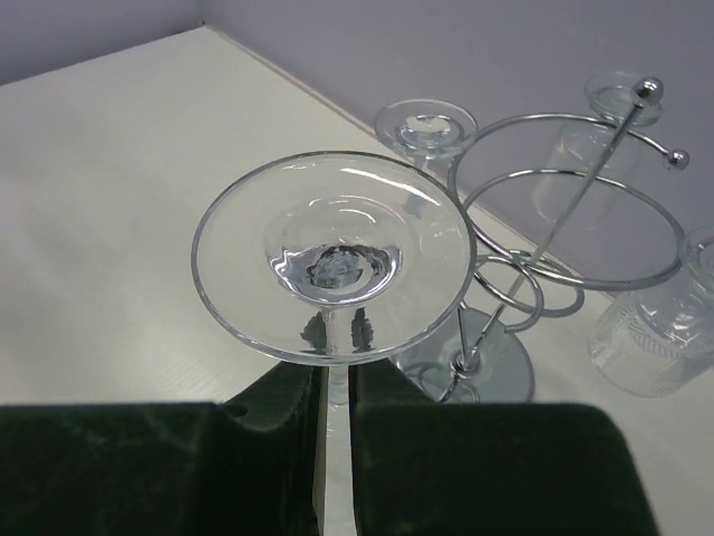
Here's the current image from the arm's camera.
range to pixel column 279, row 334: 10.2cm.
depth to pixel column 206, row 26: 86.0cm.
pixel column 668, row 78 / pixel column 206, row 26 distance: 81.3cm.
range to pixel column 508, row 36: 46.2cm.
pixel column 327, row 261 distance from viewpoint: 12.0cm.
